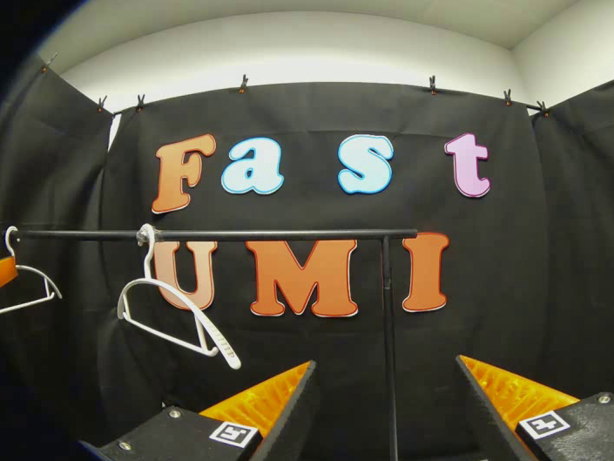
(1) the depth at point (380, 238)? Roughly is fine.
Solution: 0.47m
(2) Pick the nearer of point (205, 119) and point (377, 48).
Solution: point (205, 119)
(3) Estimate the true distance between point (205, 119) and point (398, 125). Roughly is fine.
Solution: 0.82m
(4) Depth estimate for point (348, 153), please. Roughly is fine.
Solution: 0.98m
